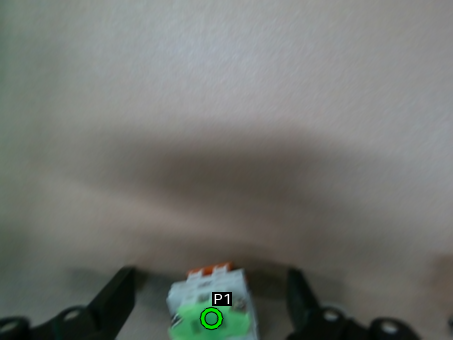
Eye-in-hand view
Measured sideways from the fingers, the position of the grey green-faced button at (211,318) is 0.003 metres to the right.
